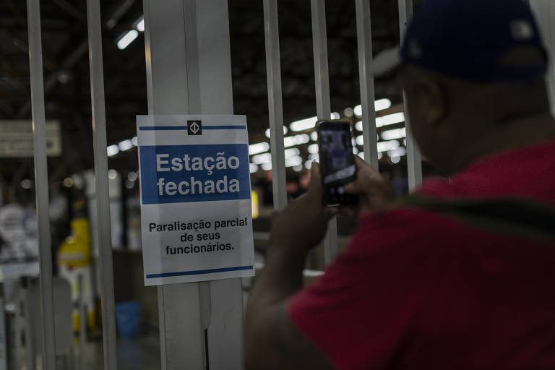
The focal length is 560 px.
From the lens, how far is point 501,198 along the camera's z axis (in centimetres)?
84

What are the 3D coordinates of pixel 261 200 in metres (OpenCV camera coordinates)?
(-0.59, 0.59, 21.14)

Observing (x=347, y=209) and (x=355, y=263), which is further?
(x=347, y=209)

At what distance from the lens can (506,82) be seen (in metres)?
0.89

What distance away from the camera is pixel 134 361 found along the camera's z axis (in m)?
7.88

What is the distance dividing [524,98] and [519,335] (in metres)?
0.38

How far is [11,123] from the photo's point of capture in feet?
27.2

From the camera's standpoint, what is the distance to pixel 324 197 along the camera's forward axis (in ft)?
4.29

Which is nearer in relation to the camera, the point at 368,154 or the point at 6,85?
the point at 368,154

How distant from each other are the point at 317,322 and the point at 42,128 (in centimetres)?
114

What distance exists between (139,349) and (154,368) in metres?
1.29

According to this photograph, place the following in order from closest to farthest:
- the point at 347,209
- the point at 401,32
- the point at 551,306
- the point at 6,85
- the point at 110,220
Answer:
1. the point at 551,306
2. the point at 347,209
3. the point at 110,220
4. the point at 401,32
5. the point at 6,85

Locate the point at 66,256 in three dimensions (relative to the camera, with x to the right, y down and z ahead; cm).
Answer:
(-365, 123, 964)

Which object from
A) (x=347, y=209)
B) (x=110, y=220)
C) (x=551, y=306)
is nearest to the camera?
(x=551, y=306)

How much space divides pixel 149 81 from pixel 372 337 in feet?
4.01

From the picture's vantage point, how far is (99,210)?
168cm

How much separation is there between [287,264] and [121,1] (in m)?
7.89

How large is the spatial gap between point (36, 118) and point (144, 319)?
8803 mm

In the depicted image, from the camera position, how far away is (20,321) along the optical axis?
4980mm

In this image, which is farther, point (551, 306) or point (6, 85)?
point (6, 85)

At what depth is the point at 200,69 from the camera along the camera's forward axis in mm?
1802

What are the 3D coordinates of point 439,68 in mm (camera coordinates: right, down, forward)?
(262, -190, 908)

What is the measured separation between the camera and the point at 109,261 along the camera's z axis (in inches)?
66.1
